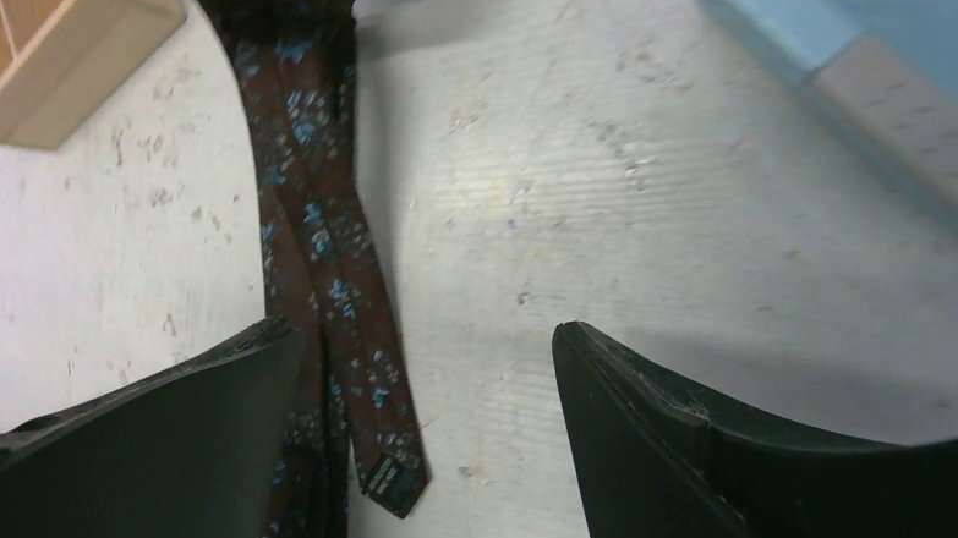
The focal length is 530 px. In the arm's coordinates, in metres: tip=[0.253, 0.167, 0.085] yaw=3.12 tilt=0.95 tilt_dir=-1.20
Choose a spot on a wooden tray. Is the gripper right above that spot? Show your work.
Wooden tray: at (44, 33)
Spot straight below the gripper: (519, 301)
Error right in the image ≈ -0.247 m
Error up in the image ≈ 0.137 m
Image right, in the arm's axes = (cos(yaw), sin(yaw)) = (cos(3.12), sin(3.12)) = (-1.000, 0.022)
Image up, in the arm's axes = (-sin(yaw), cos(yaw)) = (-0.022, -1.000)
Move = error right × image right + error up × image up = -0.247 × (-1.000, 0.022) + 0.137 × (-0.022, -1.000) = (0.244, -0.142) m
Goal = tip + move = (0.253, 0.167) + (0.244, -0.142) = (0.497, 0.025) m
Length of the move = √(0.244² + (-0.142)²) = 0.282 m
Lined up (within 0.02 m)? 0.282 ≥ 0.02, so no
